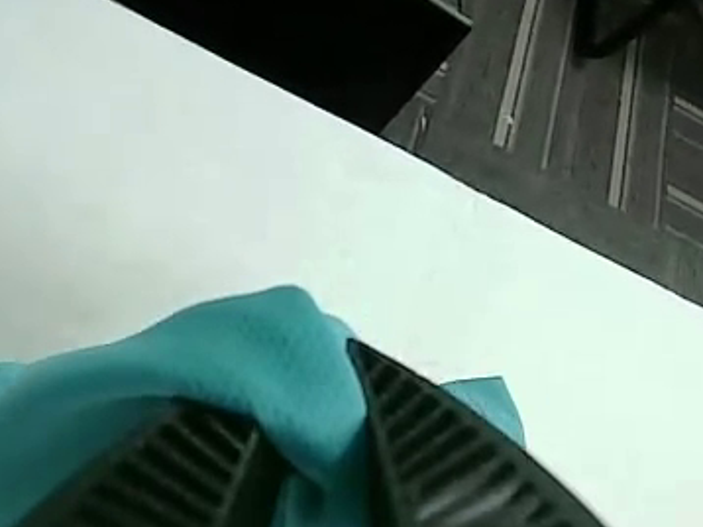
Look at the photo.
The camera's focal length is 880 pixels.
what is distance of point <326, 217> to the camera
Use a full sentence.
The estimated depth of point <326, 217> from the camera is 439 mm.

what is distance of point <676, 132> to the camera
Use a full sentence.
The estimated depth of point <676, 132> from the camera is 1616 mm.

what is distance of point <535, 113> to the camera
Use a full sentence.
The estimated depth of point <535, 113> from the camera is 1503 mm.

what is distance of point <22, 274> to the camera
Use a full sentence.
The estimated depth of point <22, 274> from the camera is 374 mm.

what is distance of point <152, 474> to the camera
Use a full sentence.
The estimated depth of point <152, 474> from the camera is 99 mm.

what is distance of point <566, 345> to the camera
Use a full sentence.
The estimated depth of point <566, 345> from the camera is 455 mm.

